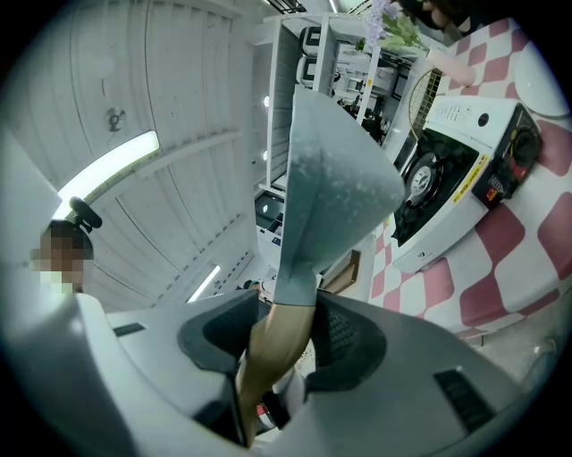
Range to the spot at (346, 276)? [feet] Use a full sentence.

Relative to the camera, the spot at (346, 276) sits at a depth of 8.2 feet.

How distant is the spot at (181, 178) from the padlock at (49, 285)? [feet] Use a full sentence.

This image doesn't seem to have a padlock in it.

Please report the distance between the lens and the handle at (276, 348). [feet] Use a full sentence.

The z-distance from the camera to the handle at (276, 348) is 0.2 feet.

